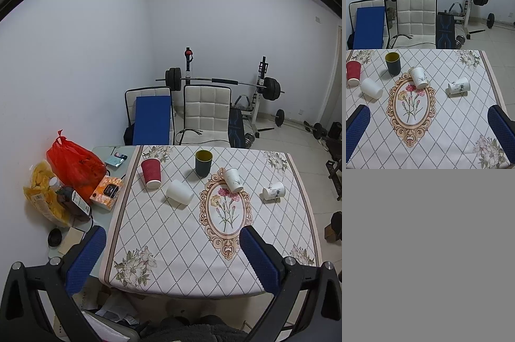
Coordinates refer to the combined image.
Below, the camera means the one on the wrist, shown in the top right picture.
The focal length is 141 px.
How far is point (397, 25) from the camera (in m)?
1.450
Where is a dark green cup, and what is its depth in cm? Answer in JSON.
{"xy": [393, 63], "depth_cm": 67.1}
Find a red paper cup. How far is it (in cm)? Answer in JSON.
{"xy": [353, 72], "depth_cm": 65.6}
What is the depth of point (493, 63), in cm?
190.2
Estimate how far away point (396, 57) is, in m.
0.707
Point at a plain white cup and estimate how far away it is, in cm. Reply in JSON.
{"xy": [371, 88], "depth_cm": 60.7}
